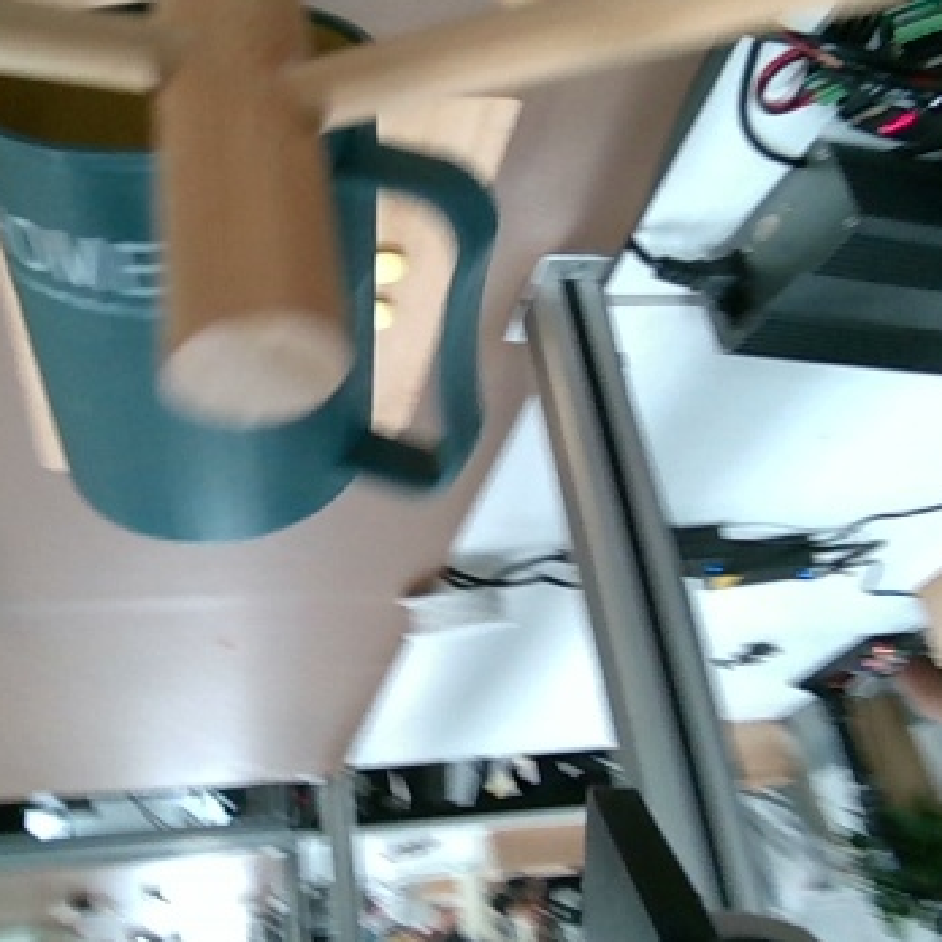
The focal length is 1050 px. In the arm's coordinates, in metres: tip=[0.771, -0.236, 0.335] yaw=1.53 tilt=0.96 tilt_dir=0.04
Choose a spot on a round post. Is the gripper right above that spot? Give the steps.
Round post: at (236, 115)
Where the gripper would land: (240, 452)
Gap right in the image ≈ 0.007 m
Gap up in the image ≈ 0.076 m
Image right, in the arm's axes = (cos(yaw), sin(yaw)) = (cos(1.53), sin(1.53)) = (0.041, 0.999)
Image up, in the arm's axes = (-sin(yaw), cos(yaw)) = (-0.999, 0.041)
Move = gap right × image right + gap up × image up = 0.007 × (0.041, 0.999) + 0.076 × (-0.999, 0.041) = (-0.076, 0.010) m
Target = tip + move = (0.771, -0.236) + (-0.076, 0.010) = (0.695, -0.226) m
Length of the move = √((-0.076)² + 0.010²) = 0.077 m
Lined up (within 0.02 m)? 0.077 ≥ 0.02, so no
